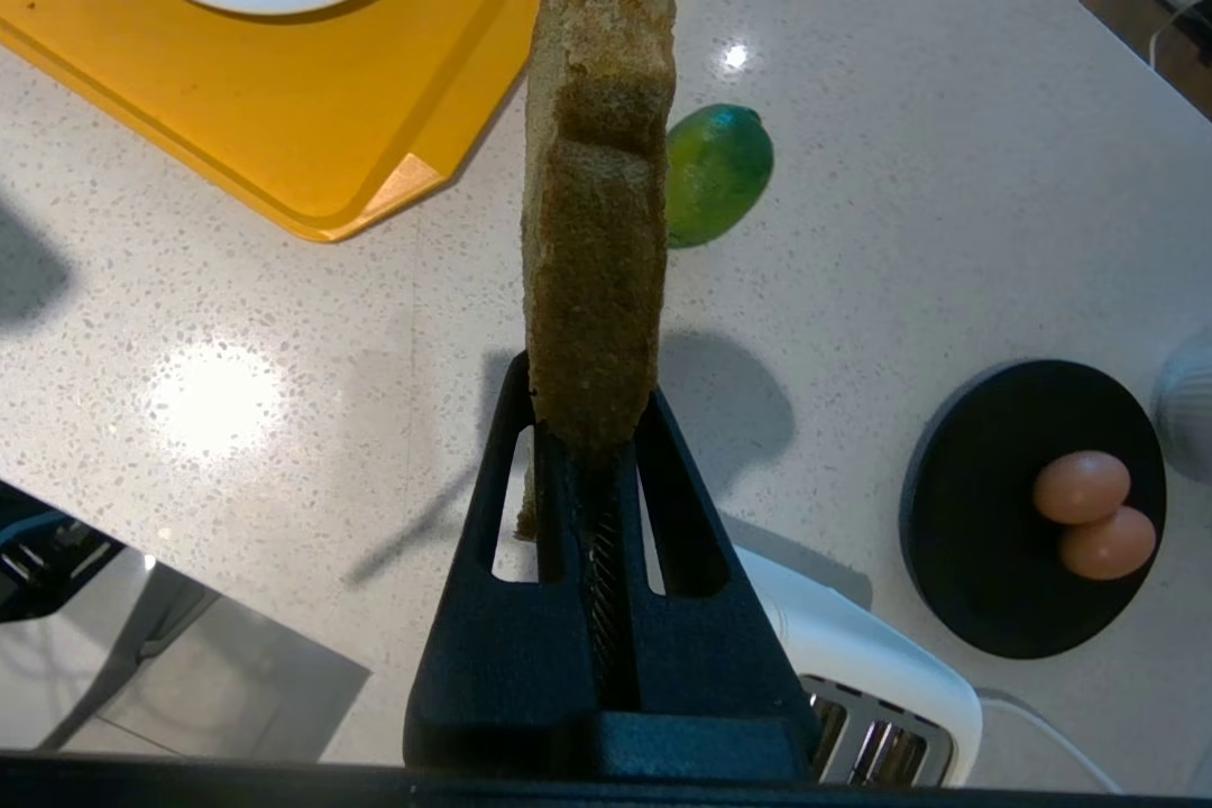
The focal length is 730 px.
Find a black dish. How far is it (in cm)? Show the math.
Pixel: (975, 506)
Edge pixels: (978, 648), (1089, 367)
Span in the image = sqrt((1089 - 978)^2 + (648 - 367)^2) = 302 px
True span: about 20.3 cm
Depth = focal length * true span / span in the image = 730 * 20.3 / 302 = 49.1 cm
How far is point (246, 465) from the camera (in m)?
0.40
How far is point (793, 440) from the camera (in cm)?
46.2
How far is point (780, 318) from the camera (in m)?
0.46
